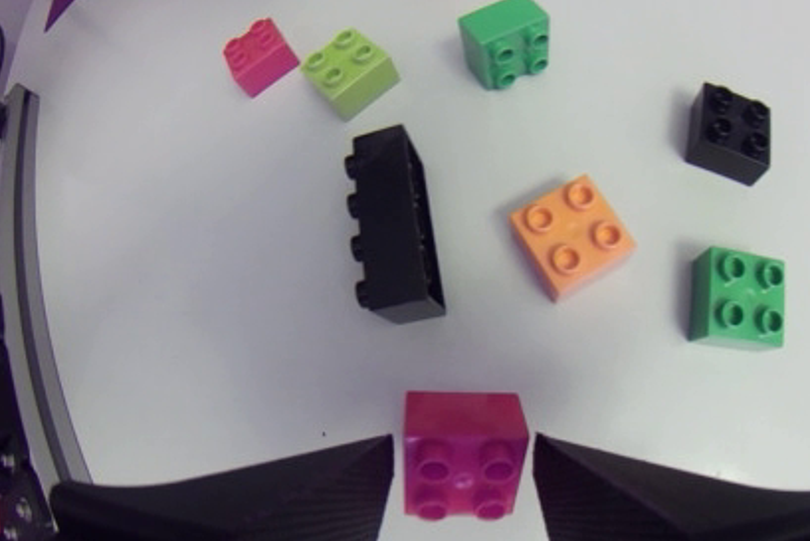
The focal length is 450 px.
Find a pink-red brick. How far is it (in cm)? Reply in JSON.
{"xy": [464, 454], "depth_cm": 13.3}
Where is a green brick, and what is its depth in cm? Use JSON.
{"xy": [735, 298], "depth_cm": 13.3}
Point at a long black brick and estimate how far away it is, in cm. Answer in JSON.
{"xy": [393, 222], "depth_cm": 13.8}
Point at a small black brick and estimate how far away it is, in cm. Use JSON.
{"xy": [725, 129], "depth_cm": 14.0}
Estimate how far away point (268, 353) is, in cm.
17.1
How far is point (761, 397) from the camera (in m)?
0.144
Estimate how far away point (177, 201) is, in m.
0.190
